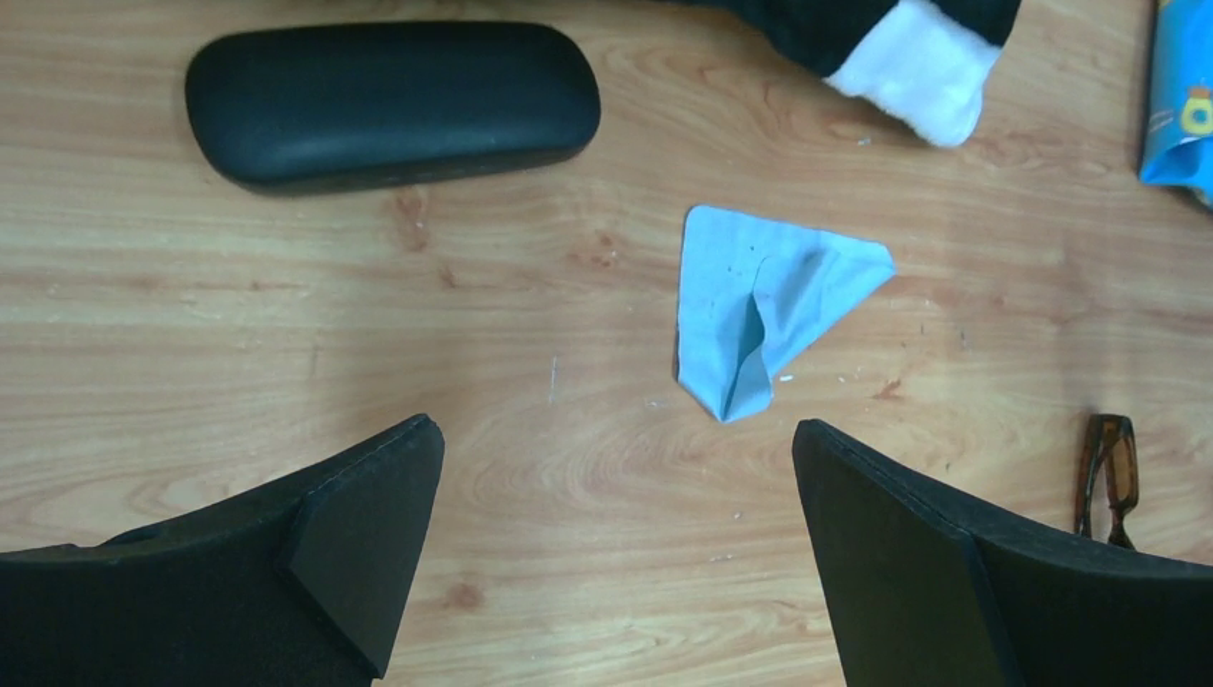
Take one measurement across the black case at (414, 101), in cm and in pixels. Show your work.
Physical span ≈ 15.7 cm
Edge pixels: (189, 118), (596, 89)
Apparent span = sqrt((596 - 189)^2 + (118 - 89)^2) = 408 px
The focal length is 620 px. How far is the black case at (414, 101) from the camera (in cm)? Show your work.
Depth = focal length * physical span / apparent span = 620 * 15.7 / 408 = 23.9 cm
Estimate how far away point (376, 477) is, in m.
0.111
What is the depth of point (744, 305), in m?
0.331
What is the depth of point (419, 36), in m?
0.246
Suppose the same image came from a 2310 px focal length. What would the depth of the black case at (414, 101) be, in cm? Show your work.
Depth = focal length * physical span / apparent span = 2310 * 15.7 / 408 = 88.9 cm
